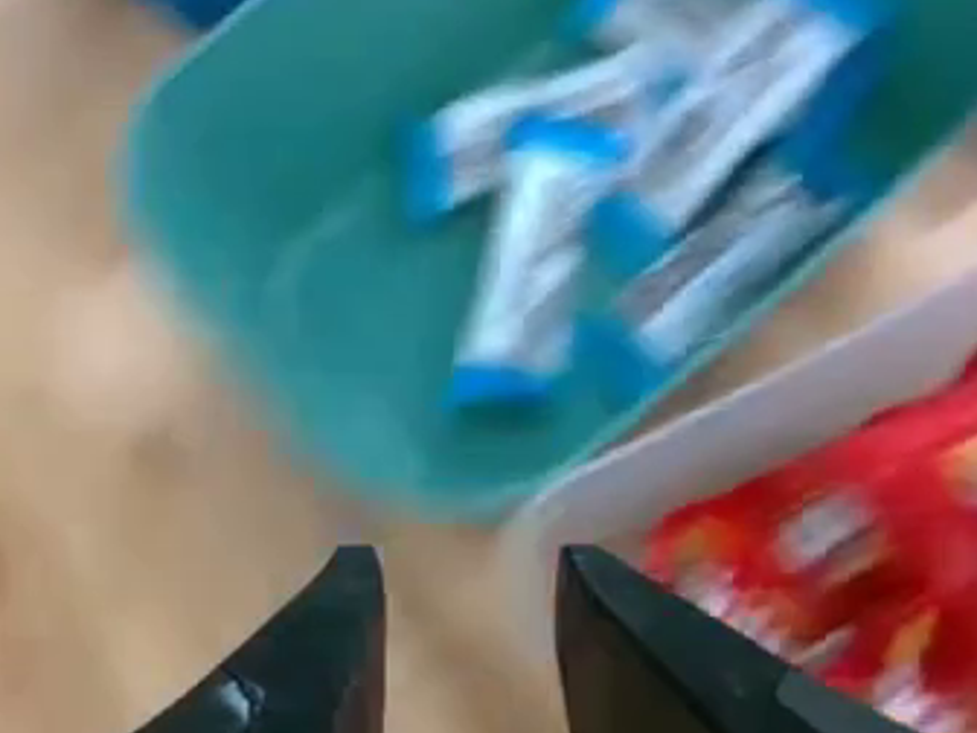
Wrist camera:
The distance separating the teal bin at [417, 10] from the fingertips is 21.8 centimeters.
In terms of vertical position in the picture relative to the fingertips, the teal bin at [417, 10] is further up.
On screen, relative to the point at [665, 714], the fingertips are higher.
